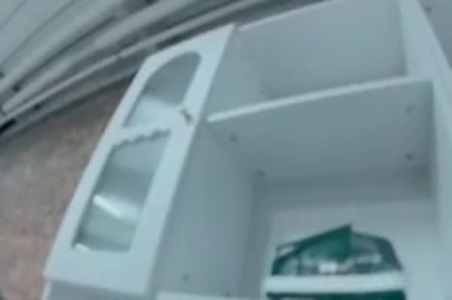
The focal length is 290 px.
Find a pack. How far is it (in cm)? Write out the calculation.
Location: (336, 264)
Opposite edges: (270, 263), (400, 263)
Size in the image = 400 - 270 = 130 px
Physical size ~ 15.1 cm
Distance from the camera = focal length * physical size / size in the image = 290 * 15.1 / 130 = 33.7 cm
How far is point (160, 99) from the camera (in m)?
0.620
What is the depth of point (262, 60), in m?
0.732
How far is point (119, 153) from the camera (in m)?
0.573
